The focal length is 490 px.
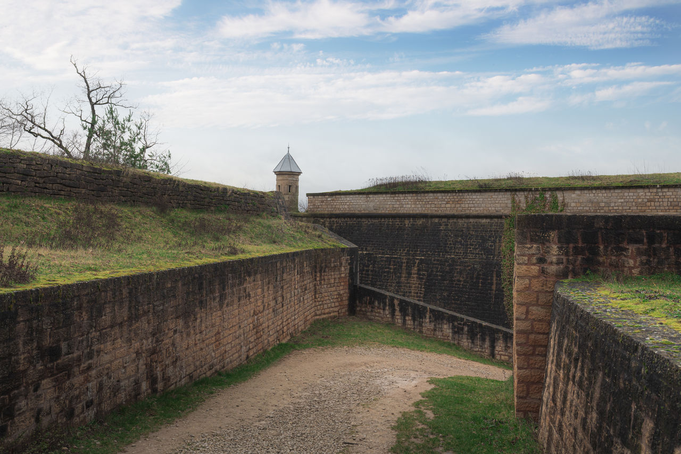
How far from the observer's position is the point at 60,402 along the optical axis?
16.7 feet

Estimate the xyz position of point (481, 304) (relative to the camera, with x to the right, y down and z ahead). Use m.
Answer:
(5.74, 3.15, 20.03)

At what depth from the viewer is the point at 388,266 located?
73.8ft

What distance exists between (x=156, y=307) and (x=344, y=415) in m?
3.17

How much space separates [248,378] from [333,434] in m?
3.14

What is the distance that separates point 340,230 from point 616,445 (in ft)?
71.4

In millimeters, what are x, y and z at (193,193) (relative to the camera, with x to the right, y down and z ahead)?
(-4366, -1006, 14680)

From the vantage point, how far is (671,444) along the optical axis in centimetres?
240

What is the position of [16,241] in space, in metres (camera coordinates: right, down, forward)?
(-5.19, 0.23, 7.89)

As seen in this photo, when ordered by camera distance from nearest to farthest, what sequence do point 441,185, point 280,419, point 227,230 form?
1. point 280,419
2. point 227,230
3. point 441,185

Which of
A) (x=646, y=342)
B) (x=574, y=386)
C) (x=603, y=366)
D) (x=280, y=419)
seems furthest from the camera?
(x=280, y=419)

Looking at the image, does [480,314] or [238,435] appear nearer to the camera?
[238,435]

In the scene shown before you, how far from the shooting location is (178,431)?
6254 millimetres

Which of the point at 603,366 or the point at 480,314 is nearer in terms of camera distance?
the point at 603,366

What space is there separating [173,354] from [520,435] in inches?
195

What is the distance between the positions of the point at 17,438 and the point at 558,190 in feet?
68.1

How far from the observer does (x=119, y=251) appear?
859 cm

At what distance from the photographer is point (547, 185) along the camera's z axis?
22609mm

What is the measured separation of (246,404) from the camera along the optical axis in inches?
304

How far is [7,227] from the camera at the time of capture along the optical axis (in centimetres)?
834

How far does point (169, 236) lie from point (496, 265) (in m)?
13.5

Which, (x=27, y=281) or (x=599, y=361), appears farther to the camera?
(x=27, y=281)

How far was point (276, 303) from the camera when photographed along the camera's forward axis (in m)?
12.0
